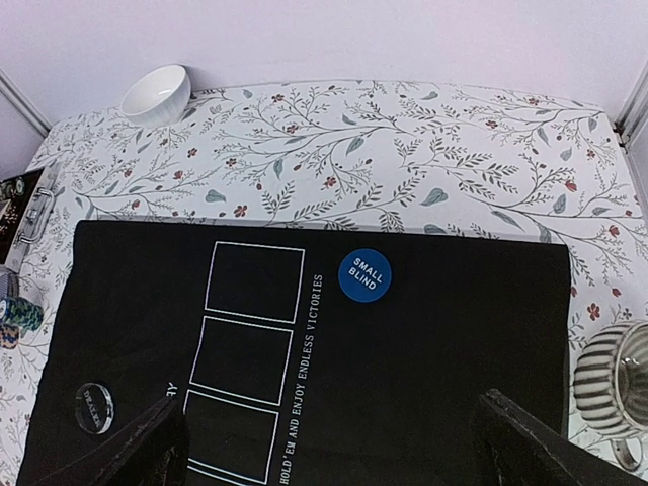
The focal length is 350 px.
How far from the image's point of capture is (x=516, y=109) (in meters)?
0.392

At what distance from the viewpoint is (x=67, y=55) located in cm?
44.7

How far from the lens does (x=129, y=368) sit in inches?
12.54

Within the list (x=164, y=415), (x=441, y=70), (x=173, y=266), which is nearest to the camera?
(x=164, y=415)

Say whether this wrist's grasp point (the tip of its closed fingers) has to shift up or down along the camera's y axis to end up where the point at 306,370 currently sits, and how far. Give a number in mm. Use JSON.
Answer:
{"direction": "down", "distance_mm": 62}

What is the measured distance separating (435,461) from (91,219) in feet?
1.739

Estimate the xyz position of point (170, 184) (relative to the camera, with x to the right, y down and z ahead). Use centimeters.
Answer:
(-20.9, -7.6, 43.0)

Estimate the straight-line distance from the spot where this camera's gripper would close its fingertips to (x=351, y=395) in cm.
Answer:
20.0

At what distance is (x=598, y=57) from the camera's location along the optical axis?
31.2 centimetres

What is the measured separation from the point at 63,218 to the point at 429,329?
559 millimetres

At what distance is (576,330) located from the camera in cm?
26.1

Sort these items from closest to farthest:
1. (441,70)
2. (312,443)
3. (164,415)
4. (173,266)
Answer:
(164,415)
(312,443)
(173,266)
(441,70)

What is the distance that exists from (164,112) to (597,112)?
2.088 feet

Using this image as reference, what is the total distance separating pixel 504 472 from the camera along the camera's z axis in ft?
0.243

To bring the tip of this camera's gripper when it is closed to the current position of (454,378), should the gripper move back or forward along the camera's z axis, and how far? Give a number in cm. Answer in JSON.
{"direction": "forward", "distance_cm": 17.3}

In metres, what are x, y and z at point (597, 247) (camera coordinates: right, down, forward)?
(0.292, 0.007, 0.291)

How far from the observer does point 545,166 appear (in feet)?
1.135

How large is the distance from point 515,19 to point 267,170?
36.4 cm

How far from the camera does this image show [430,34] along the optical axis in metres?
0.370

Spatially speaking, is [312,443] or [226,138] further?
[226,138]

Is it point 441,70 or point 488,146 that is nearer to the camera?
point 488,146

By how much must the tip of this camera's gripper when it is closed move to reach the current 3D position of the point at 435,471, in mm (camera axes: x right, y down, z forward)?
(90, 139, 140)

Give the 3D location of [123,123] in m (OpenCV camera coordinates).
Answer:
(-0.371, -0.216, 0.533)

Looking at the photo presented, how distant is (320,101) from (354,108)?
0.052 metres

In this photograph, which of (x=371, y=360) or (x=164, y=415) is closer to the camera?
(x=164, y=415)

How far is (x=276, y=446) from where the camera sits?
0.265 m

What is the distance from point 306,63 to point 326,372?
0.403 meters
